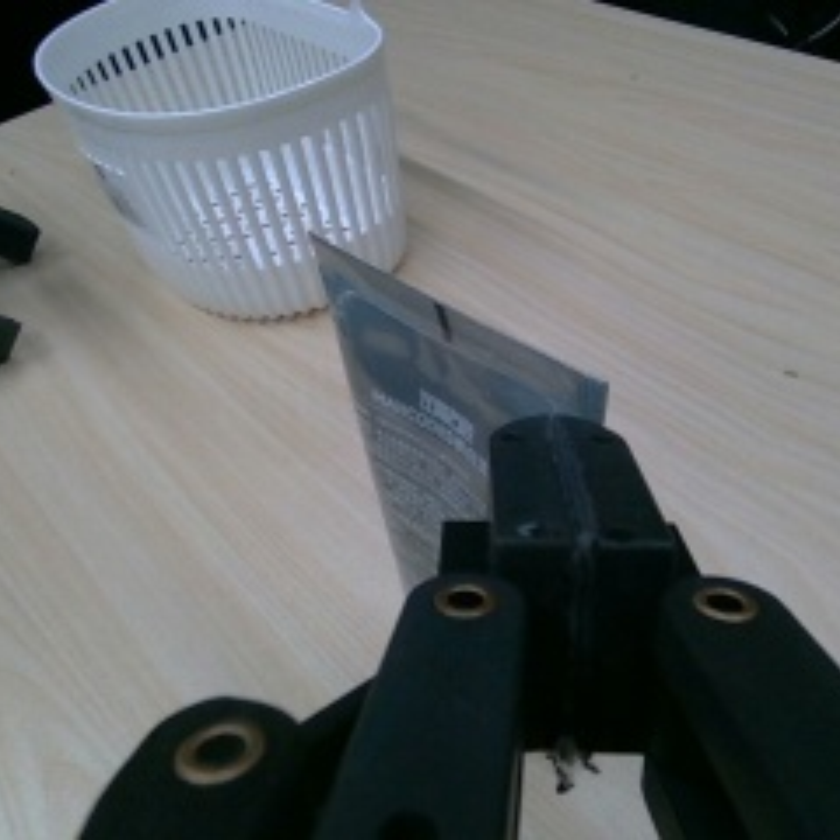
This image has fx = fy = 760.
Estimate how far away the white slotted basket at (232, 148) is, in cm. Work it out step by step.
Actual span ≈ 12.2 cm
Edges: (89, 159), (397, 159)
Apparent span = 397 - 89 = 308 px
Distance from the camera = focal length × actual span / apparent span = 760 × 12.2 / 308 = 30.1 cm
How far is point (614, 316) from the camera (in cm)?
32.7
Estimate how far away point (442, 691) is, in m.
0.060
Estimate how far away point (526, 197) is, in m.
0.396
